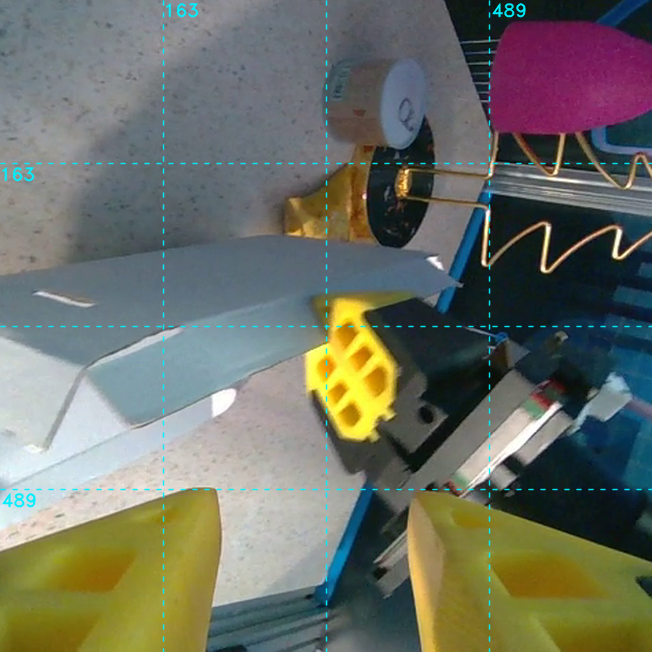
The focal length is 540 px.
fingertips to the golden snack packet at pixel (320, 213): 39.5 centimeters
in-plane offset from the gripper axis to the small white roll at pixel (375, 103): Right by 4.9 centimeters; up by 3.3 centimeters
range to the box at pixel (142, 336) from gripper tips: 8.8 centimeters
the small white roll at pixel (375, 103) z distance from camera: 44.6 centimeters
